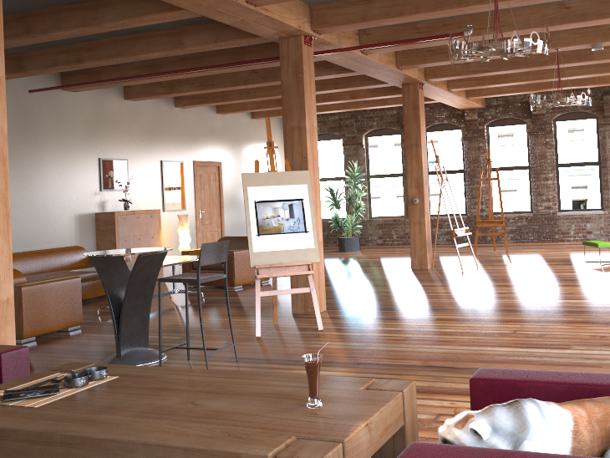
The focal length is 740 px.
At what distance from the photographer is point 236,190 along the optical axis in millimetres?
16081

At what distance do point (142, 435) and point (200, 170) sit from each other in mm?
12643

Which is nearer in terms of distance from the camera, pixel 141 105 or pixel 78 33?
pixel 78 33

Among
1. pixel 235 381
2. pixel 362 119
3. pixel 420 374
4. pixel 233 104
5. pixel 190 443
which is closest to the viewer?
pixel 190 443

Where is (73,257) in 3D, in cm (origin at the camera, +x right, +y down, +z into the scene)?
(-342, 42, 1120)

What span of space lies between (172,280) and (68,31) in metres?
3.36

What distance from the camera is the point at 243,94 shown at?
13.4 metres

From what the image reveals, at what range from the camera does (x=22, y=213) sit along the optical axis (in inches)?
424

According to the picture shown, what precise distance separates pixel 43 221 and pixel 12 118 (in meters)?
1.58

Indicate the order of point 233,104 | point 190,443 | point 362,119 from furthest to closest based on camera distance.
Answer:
1. point 362,119
2. point 233,104
3. point 190,443

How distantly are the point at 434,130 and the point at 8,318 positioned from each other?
1375 cm

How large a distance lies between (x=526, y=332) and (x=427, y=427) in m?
2.77

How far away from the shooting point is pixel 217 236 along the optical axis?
15.4m

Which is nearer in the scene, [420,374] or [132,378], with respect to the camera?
[132,378]

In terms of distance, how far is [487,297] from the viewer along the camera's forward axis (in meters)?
8.78

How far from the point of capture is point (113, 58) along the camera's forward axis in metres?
9.18

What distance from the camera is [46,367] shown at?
248 inches

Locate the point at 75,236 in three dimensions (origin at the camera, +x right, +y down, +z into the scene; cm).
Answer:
(-356, 10, 1173)

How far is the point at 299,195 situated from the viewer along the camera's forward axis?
295 inches

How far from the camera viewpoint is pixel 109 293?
6212 mm

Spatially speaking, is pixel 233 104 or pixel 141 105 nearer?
pixel 141 105

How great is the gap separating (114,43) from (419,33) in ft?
12.4

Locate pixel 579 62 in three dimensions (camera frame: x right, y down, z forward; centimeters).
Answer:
(416, -252, 1090)
